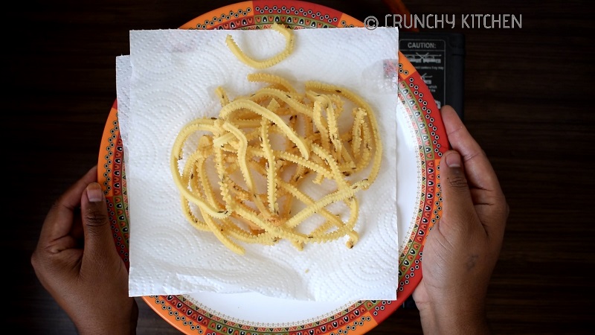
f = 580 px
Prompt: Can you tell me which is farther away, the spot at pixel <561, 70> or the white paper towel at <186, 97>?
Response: the spot at pixel <561, 70>

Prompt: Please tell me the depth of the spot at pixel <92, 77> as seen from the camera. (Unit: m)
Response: 0.507 m

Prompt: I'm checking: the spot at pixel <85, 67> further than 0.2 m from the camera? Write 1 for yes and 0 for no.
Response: 1

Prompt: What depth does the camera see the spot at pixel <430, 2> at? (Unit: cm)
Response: 51.6 cm

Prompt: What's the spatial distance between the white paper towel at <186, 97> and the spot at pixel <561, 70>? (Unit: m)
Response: 0.336 m

